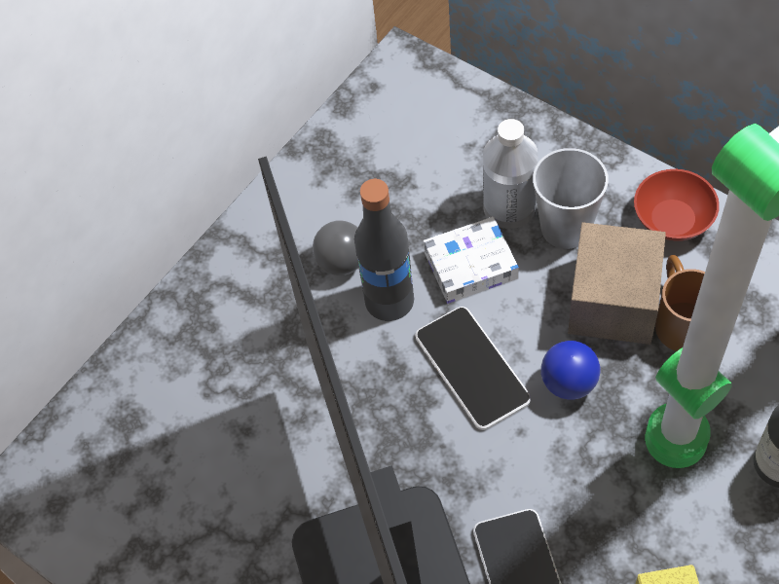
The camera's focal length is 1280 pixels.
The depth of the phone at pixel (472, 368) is 149cm.
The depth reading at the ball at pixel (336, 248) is 152cm.
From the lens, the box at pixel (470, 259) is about 154cm away.
